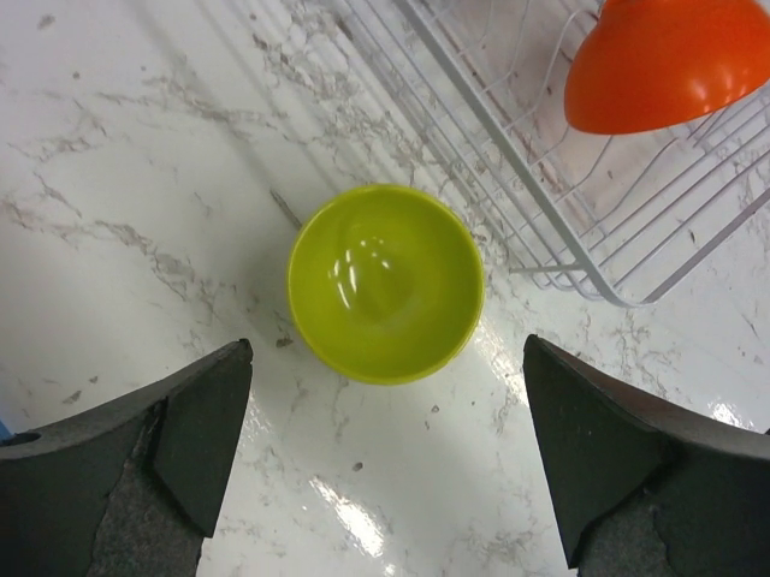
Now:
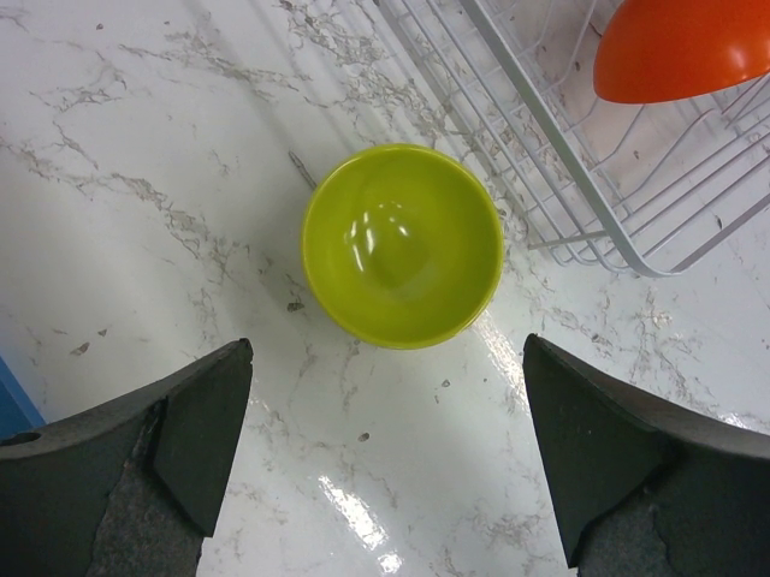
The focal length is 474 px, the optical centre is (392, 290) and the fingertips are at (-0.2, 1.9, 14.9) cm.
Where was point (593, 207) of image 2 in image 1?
[564, 239]
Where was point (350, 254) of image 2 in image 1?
[335, 289]
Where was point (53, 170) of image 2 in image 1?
[36, 220]
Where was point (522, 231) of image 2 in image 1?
[503, 255]
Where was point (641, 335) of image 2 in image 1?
[622, 350]
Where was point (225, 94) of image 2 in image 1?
[204, 136]
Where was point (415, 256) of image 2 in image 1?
[399, 289]
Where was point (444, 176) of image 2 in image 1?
[422, 212]
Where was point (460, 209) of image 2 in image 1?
[440, 243]
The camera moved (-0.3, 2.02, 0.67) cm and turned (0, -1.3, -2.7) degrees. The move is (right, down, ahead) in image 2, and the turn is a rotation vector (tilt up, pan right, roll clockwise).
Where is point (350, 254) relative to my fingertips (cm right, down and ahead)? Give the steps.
Match in image 1: (335, 289)
Lens distortion: small
Corrected for the turn = (335, 289) rotated by (0, 1.3, 2.7) degrees = (346, 287)
Disparity in y = 287 − 254 = 33 px
Pixels from centre = 287 − 290 = -3 px
Depth = (focal length × move down − pixels from centre × move ahead) / disparity = (474 × 2.02 − (-3) × 0.67) / 33 = (957.48 − (-2.01)) / 33 = 959.49 / 33 = 29.1 cm
Right of the camera = (x − centre x) × depth / focal length = (350 − 392) × 29.1 / 474 = -2.6 cm
Down from the camera = (y − centre y) × depth / focal length = (254 − 290) × 29.1 / 474 = -2.2 cm
From the fingertips = (right, down, depth) − fingertips = (-2.6, -2.2, 29.1) − (-0.2, 1.9, 14.9) = (-2.4, -4.1, 14.2) cm
Between the fingers? no
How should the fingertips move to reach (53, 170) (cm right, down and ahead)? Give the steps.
Match in image 1: (36, 220)
Lens distortion: small
Corrected for the turn = (36, 220) rotated by (0, 1.3, 2.7) degrees = (56, 205)
Disparity in y = 205 − 170 = 35 px
Pixels from centre = 205 − 290 = -85 px
Depth = (focal length × move down − pixels from centre × move ahead) / disparity = (474 × 2.02 − (-85) × 0.67) / 35 = (957.48 − (-56.95)) / 35 = 1014.43 / 35 = 29.0 cm
Right of the camera ≈ -21.1 cm
Down from the camera ≈ -7.4 cm
From the fingertips = (right, down, depth) − fingertips = (-21.1, -7.4, 29.0) − (-0.2, 1.9, 14.9) = (-20.9, -9.3, 14.1) cm
Between the fingers? no
